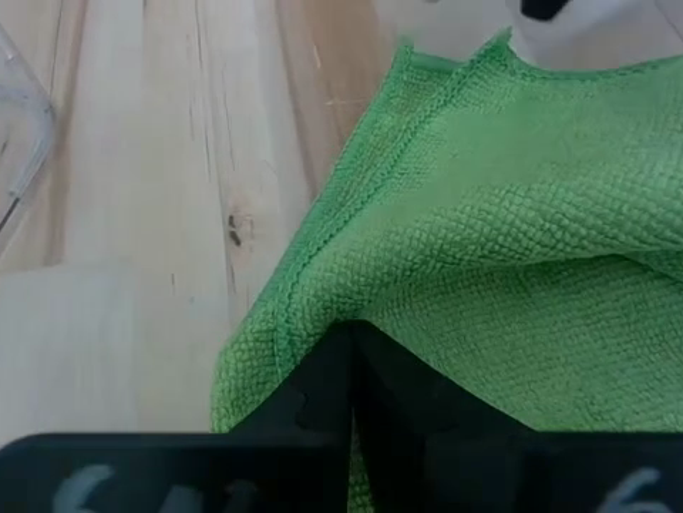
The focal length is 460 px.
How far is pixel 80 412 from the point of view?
108 mm

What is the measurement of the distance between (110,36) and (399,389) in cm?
17.3

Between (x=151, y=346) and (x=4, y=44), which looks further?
(x=4, y=44)

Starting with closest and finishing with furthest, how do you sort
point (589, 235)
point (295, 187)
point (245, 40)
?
point (589, 235) < point (295, 187) < point (245, 40)

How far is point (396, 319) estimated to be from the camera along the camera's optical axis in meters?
0.112

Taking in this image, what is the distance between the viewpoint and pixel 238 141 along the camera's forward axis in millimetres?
143

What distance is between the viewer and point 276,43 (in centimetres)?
16.1

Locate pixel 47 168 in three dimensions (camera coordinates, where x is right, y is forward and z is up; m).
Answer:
(-0.096, 0.143, 0.029)

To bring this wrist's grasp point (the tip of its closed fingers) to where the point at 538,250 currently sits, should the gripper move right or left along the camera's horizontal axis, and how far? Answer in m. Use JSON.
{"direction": "right", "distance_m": 0.039}

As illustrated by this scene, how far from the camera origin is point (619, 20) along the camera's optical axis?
15.5 cm

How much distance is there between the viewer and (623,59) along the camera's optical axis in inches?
5.82

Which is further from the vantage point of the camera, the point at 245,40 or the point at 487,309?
the point at 245,40

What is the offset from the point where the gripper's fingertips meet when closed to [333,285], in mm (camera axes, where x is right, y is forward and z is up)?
(-3, -3, 13)

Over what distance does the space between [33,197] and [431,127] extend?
0.125 m

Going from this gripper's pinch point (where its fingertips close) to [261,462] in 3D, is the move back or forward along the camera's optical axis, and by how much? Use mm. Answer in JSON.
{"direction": "back", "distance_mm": 75}

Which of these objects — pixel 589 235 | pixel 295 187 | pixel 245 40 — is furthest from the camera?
pixel 245 40

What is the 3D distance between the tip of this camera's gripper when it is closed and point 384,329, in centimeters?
0.9

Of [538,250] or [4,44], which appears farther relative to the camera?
[4,44]

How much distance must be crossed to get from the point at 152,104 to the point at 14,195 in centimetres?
5.3

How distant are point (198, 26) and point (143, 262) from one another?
9.7 cm

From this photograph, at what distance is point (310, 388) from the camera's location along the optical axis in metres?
0.071

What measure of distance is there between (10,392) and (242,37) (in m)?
0.135

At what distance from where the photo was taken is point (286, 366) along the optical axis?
108mm

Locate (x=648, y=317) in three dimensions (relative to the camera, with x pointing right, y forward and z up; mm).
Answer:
(69, 109, -14)

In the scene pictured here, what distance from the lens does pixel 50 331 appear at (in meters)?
0.118

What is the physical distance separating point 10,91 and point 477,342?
0.180 meters

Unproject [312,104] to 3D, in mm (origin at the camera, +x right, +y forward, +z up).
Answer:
(-10, 148, 48)
